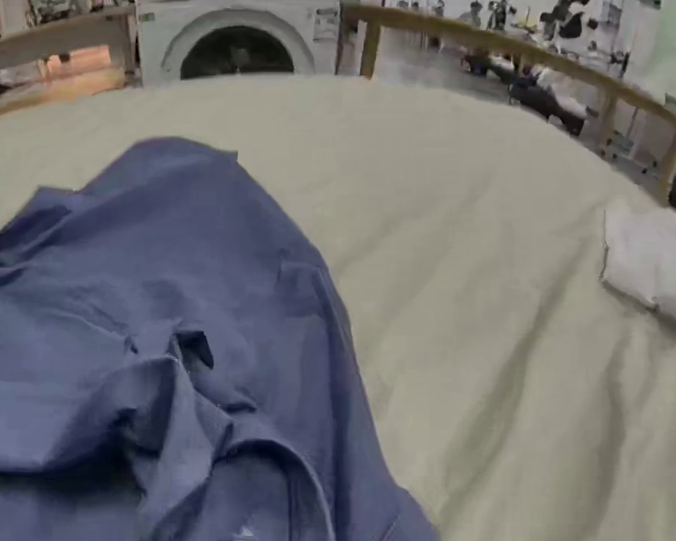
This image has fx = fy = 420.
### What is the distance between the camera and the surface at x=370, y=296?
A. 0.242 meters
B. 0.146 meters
A

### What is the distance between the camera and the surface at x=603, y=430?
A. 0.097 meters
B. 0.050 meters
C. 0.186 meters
C

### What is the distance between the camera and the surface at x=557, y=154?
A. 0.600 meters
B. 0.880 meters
A

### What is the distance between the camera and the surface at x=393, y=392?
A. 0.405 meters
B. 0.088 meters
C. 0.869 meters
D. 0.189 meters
D

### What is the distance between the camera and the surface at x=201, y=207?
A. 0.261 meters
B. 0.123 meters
A

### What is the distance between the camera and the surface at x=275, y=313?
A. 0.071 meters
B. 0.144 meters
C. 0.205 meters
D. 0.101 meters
C

